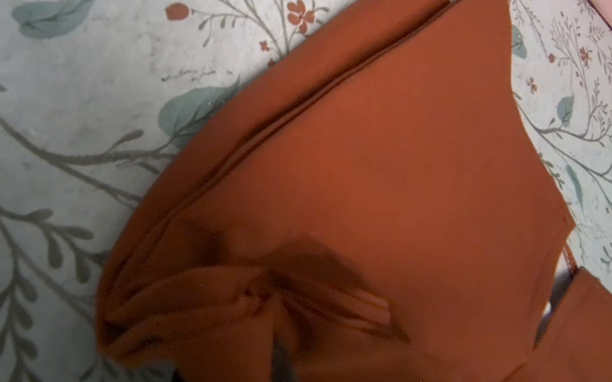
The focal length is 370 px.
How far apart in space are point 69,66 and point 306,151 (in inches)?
3.02

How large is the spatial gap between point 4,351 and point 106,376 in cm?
2.4

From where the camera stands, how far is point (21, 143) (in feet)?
0.257

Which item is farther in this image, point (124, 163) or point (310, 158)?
point (310, 158)

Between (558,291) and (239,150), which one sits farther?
(558,291)

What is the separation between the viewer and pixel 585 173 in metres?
0.274

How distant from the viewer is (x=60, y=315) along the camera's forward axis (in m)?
0.082

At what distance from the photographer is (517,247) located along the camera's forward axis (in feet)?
0.679

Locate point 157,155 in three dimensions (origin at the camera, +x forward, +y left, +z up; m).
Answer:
(0.100, 0.042, 0.009)

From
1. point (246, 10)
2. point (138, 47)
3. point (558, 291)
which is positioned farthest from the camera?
point (558, 291)

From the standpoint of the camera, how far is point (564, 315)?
223mm

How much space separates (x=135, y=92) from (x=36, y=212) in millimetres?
39

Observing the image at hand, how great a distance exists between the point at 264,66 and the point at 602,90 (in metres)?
0.289

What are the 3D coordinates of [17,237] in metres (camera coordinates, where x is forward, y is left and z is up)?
(0.077, 0.067, -0.011)

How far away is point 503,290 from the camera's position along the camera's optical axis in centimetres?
19.3

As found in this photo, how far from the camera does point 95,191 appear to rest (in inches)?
3.50

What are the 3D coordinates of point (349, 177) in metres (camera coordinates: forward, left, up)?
(0.142, -0.014, 0.005)

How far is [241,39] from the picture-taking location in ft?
0.399

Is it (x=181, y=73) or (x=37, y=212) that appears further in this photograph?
(x=181, y=73)

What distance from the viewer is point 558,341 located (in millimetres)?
214

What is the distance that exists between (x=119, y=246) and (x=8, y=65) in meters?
0.051

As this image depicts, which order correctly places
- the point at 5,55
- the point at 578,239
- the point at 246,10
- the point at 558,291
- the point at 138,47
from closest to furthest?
the point at 5,55 < the point at 138,47 < the point at 246,10 < the point at 558,291 < the point at 578,239

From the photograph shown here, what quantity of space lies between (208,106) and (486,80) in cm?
15.1
